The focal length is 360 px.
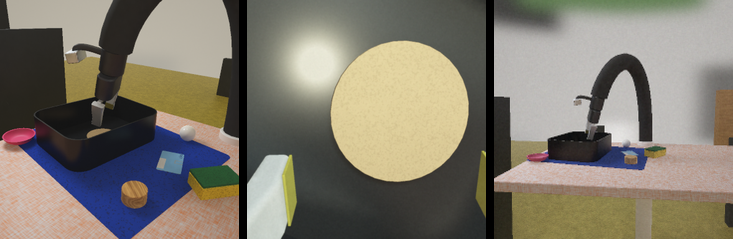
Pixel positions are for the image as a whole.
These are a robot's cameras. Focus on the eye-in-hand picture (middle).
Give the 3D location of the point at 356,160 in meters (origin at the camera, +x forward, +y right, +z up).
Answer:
(0.215, -0.006, -0.024)

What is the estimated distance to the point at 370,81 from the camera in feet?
0.685

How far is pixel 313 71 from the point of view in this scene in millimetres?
206

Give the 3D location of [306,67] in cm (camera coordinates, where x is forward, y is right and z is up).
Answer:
(20.5, -3.4, 2.9)

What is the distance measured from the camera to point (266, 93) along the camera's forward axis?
0.667 feet

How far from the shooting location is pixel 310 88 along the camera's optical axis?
207 mm

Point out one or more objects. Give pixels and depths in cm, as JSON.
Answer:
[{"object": "bin", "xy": [287, 80], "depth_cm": 20.4}, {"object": "coaster", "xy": [399, 111], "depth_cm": 21.5}]

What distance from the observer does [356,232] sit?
0.748 feet

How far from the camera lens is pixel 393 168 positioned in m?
0.221

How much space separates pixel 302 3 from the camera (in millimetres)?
198

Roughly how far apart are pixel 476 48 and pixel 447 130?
53mm

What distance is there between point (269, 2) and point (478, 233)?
0.647ft

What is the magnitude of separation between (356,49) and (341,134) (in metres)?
0.050

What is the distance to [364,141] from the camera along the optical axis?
0.214m
